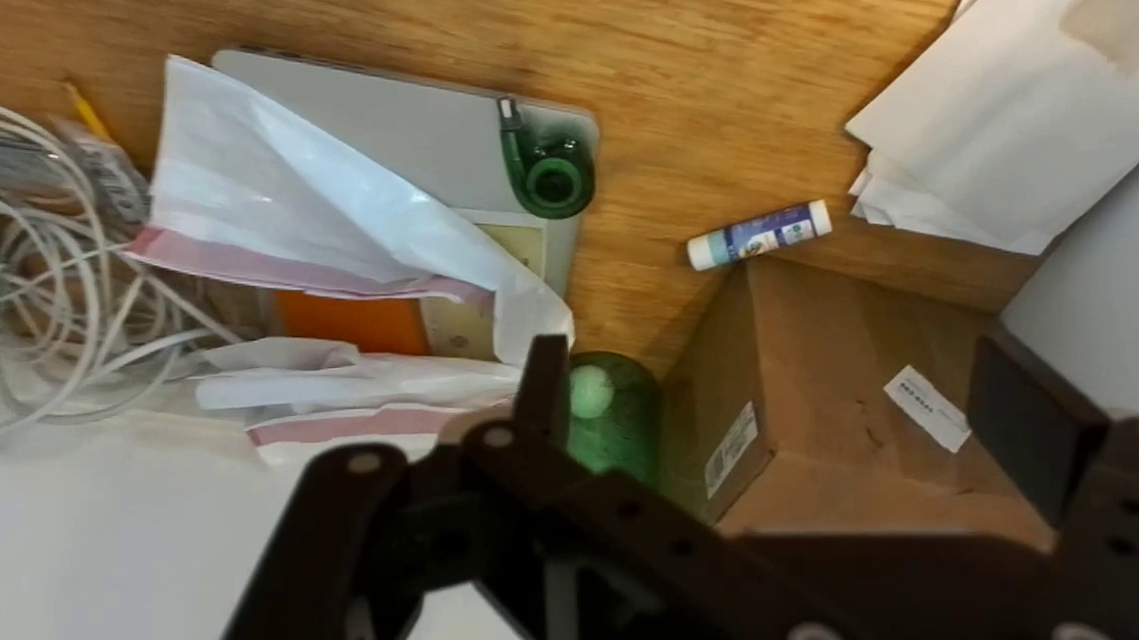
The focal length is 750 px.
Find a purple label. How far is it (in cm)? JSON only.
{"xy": [758, 234], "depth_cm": 49.3}
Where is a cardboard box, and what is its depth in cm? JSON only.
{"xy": [850, 365], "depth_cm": 47.6}
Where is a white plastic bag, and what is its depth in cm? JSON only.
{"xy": [310, 182], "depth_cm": 44.4}
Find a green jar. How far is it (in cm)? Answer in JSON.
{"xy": [616, 415], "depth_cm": 60.3}
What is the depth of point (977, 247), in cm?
52.1
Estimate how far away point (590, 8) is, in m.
0.41
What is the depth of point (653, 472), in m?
0.60
